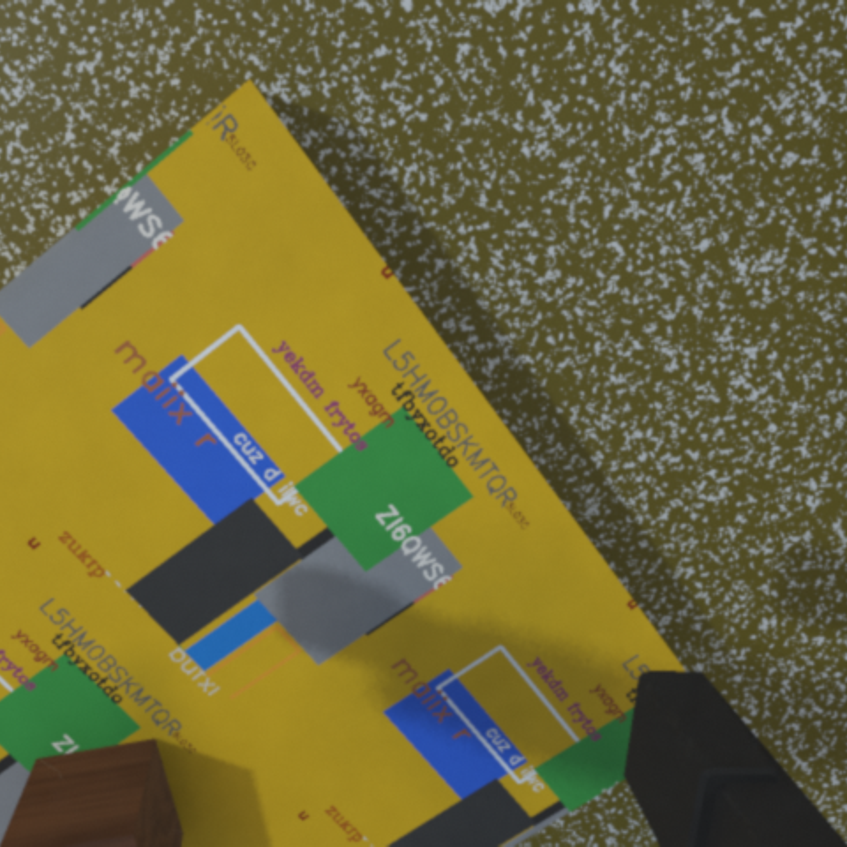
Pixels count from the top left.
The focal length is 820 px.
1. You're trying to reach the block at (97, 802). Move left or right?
Left
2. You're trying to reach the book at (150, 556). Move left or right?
Left
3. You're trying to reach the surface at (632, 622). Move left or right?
Right
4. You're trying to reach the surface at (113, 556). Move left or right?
Left
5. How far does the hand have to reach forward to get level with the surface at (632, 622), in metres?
0.061 metres
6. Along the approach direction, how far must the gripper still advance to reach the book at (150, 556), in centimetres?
5.8 centimetres
